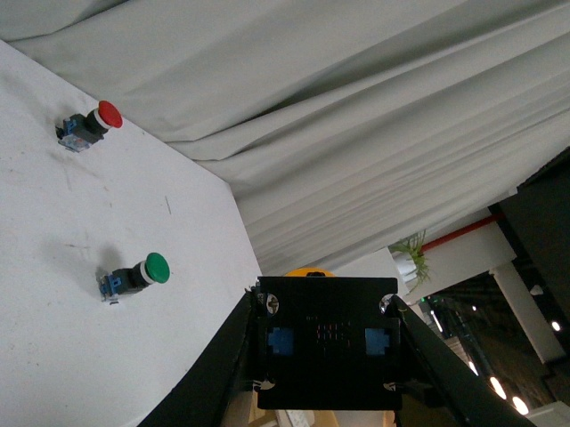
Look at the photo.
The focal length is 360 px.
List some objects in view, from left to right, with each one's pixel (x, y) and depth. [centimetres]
green push button: [157, 267], 40.7 cm
white curtain: [339, 132], 86.2 cm

